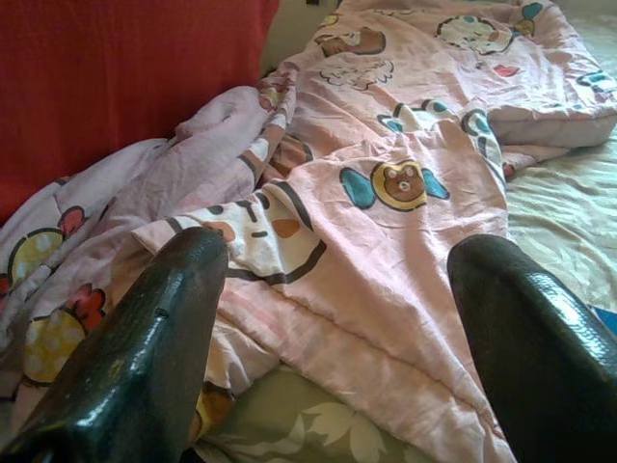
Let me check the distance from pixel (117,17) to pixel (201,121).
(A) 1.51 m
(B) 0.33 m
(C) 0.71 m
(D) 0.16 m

(D)

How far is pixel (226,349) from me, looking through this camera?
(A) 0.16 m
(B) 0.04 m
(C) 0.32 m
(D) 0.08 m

(C)

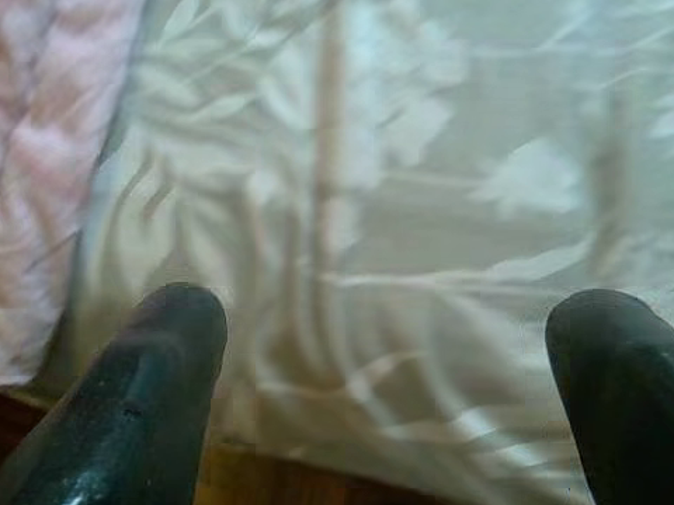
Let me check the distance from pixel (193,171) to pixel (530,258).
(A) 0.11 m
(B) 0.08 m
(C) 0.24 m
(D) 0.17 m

(D)

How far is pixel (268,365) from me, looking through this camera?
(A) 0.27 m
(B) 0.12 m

(A)

